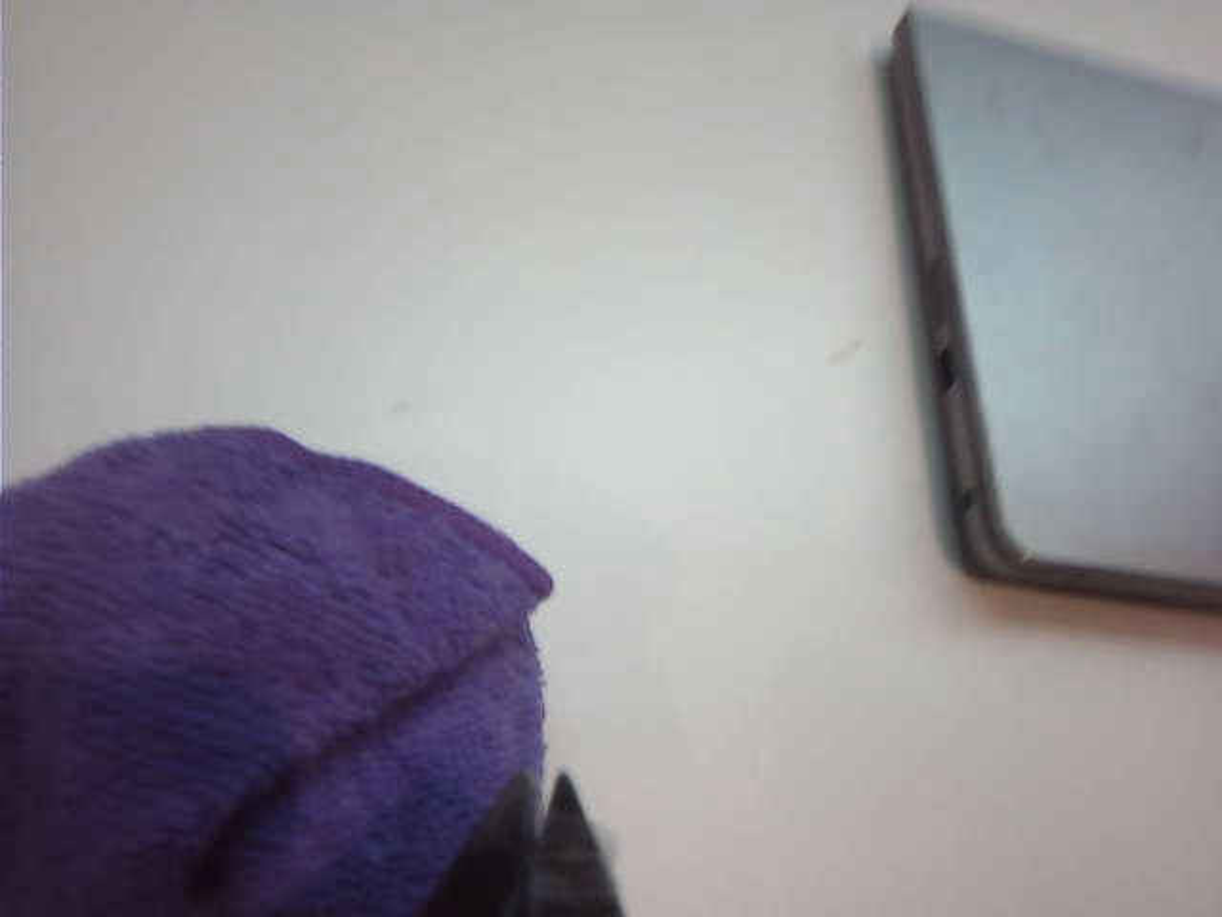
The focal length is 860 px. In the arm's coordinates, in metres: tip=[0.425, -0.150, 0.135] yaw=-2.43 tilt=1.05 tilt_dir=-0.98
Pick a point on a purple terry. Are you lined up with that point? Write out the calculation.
Purple terry: at (230, 669)
Going straight down, the gripper lands at: (473, 882)
Error right in the picture ≈ -0.041 m
Error up in the picture ≈ 0.021 m
Picture right, in the arm's axes = (cos(yaw), sin(yaw)) = (cos(-2.43), sin(-2.43)) = (-0.757, -0.653)
Picture up, in the arm's axes = (-sin(yaw), cos(yaw)) = (0.653, -0.757)
Move = error right × picture right + error up × picture up = -0.041 × (-0.757, -0.653) + 0.021 × (0.653, -0.757) = (0.045, 0.011) m
New position = tip + move = (0.425, -0.150) + (0.045, 0.011) = (0.470, -0.139) m
Distance to move = √(0.045² + 0.011²) = 0.046 m
Lined up (within 0.02 m)? 0.046 ≥ 0.02, so no
